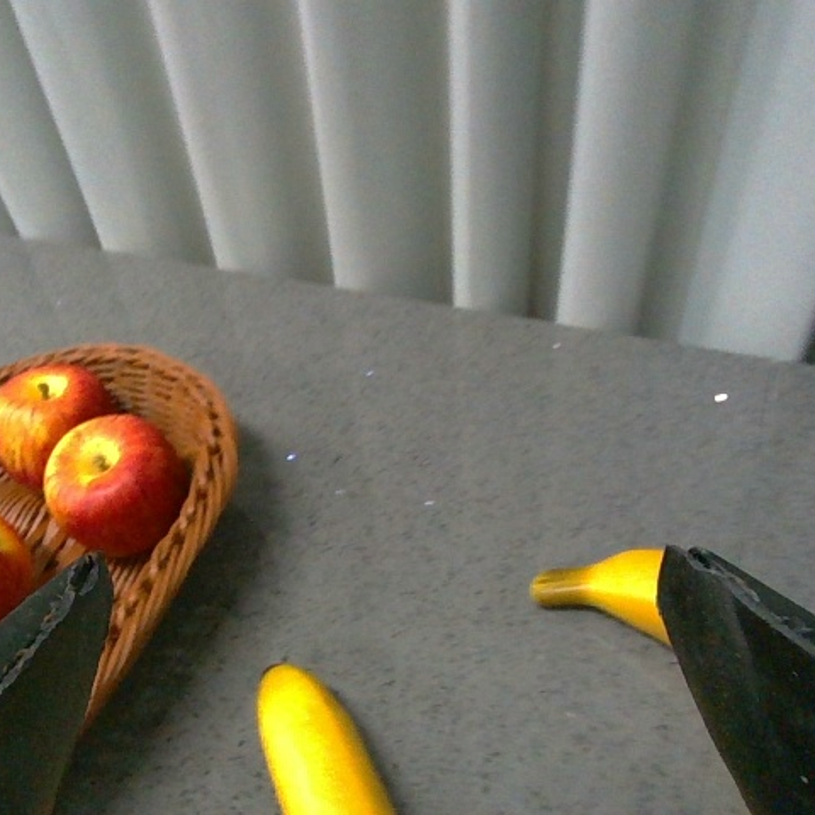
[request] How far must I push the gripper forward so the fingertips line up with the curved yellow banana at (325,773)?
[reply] 71 millimetres
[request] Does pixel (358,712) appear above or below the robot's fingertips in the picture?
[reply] below
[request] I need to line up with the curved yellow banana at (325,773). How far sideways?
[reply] left by 2 millimetres
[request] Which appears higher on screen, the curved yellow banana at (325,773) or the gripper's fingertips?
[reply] the gripper's fingertips
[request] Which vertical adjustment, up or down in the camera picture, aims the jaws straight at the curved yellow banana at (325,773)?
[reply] down
